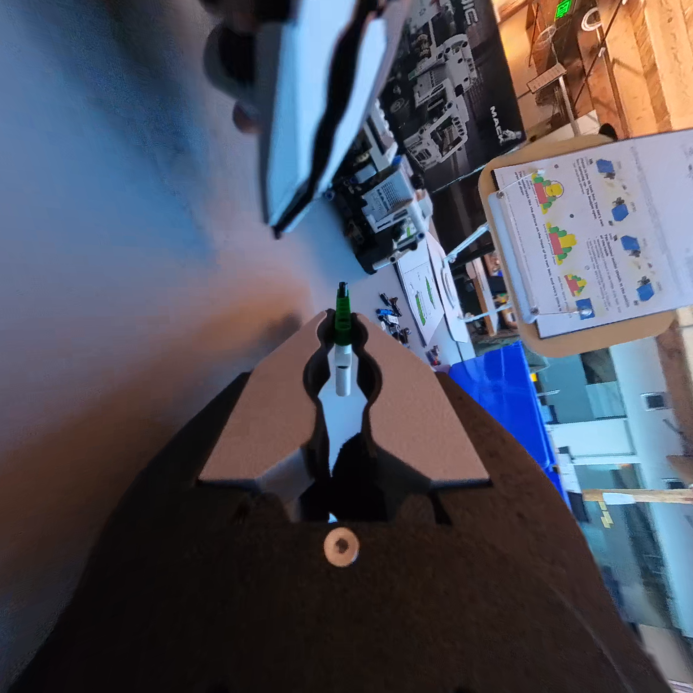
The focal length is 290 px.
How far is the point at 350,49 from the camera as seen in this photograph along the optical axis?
0.406ft

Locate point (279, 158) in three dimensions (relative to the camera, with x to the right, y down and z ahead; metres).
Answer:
(-0.027, -0.075, 0.117)

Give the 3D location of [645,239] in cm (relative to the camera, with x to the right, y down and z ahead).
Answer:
(47.3, -16.9, 46.1)

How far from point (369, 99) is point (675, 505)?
767.9 cm

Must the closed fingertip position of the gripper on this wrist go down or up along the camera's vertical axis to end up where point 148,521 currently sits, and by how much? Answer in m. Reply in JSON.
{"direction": "down", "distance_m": 0.049}

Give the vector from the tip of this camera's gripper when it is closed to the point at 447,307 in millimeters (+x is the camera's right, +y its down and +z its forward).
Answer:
(192, -58, 398)

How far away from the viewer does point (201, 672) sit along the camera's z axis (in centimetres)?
3.8

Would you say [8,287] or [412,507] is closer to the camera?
[412,507]

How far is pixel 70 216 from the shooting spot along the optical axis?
94mm

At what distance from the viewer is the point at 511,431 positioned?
24.6 cm

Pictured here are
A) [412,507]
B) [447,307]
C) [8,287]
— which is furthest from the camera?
[447,307]

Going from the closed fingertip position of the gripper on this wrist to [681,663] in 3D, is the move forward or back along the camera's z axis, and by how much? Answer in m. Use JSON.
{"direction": "forward", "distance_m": 4.187}

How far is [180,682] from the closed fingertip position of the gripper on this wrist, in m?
0.131

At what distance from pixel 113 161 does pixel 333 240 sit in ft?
0.508

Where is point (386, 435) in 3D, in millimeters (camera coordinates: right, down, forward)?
(10, 23, 74)

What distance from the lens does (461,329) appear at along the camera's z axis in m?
0.619

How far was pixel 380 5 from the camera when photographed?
5.00 inches

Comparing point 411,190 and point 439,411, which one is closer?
point 439,411

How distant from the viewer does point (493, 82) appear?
1.459 ft

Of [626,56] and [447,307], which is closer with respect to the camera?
[447,307]

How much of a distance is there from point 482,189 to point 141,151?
509mm

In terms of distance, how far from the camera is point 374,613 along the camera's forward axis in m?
0.042

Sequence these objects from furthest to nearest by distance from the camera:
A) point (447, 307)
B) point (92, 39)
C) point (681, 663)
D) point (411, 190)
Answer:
point (681, 663)
point (447, 307)
point (411, 190)
point (92, 39)

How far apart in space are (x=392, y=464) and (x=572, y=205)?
1.939 ft

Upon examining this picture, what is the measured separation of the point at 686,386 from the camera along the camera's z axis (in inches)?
184.24

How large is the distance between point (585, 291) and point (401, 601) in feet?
1.858

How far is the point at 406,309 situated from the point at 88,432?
0.320 m
